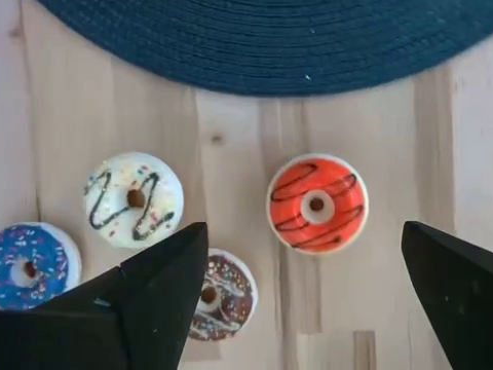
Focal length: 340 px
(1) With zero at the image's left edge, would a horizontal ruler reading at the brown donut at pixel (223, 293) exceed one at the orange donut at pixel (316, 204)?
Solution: no
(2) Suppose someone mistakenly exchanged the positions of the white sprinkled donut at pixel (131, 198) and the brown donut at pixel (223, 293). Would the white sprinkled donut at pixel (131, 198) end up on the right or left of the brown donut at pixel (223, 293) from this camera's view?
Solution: right
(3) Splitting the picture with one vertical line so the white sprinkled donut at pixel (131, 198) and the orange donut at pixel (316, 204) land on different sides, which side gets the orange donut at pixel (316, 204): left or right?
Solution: right
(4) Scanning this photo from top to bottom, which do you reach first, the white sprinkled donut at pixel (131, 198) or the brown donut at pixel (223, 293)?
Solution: the white sprinkled donut
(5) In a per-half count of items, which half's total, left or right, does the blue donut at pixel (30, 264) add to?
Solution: left
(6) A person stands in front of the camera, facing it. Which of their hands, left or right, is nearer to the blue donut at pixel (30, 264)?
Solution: right
